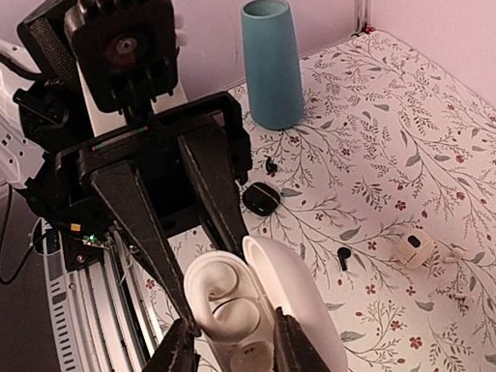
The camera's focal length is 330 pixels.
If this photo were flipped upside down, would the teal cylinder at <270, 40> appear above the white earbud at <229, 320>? no
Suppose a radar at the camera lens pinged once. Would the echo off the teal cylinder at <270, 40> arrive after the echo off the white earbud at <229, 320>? yes
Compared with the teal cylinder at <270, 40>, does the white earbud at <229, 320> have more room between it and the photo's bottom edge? no
